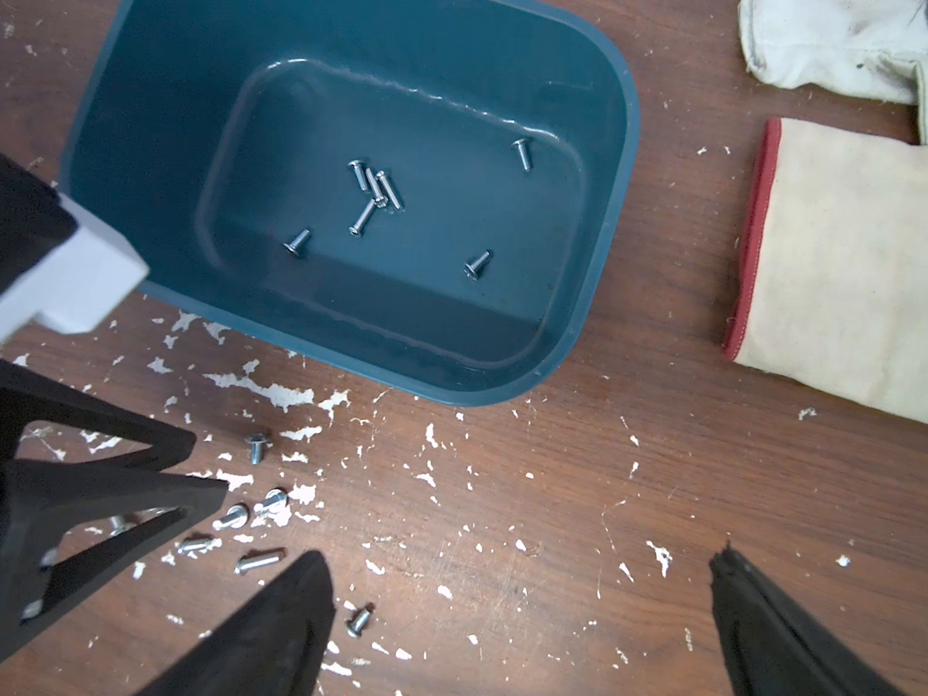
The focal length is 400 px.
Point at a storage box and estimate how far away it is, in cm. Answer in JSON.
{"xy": [145, 155], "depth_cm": 20.3}
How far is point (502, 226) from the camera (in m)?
0.233
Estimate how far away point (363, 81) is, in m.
0.244
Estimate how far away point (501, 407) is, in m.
0.227
